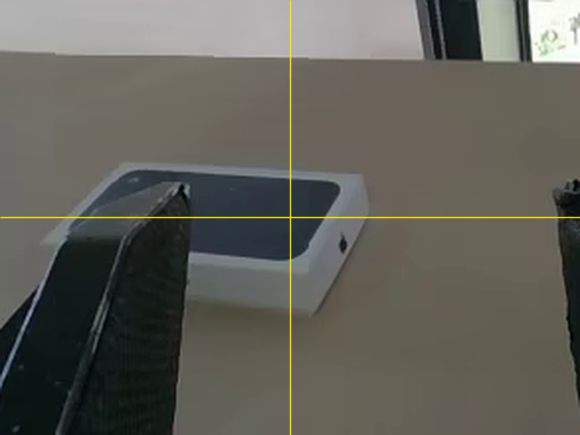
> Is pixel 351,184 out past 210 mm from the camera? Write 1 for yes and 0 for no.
1
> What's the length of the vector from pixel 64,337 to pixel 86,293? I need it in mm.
roughly 5 mm
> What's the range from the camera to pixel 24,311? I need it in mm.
Depth: 73 mm.
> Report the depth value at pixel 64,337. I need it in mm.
Estimated at 66 mm.
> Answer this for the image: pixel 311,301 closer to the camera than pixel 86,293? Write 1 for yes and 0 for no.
0
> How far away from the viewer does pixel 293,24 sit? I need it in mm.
That's 865 mm.
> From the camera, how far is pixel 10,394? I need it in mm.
Approximately 62 mm.
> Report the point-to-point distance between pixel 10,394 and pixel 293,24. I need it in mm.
Around 836 mm.
